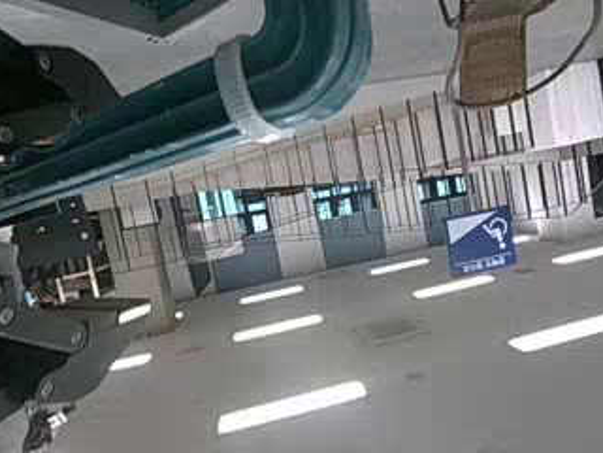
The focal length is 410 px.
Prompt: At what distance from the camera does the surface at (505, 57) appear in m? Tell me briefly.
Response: The camera is separated from the surface at (505, 57) by 1.74 meters.

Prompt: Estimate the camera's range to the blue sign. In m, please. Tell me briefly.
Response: The blue sign is at a depth of 3.70 meters.

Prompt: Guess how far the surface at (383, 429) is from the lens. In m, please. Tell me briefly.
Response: The surface at (383, 429) has a depth from the camera of 2.89 meters.

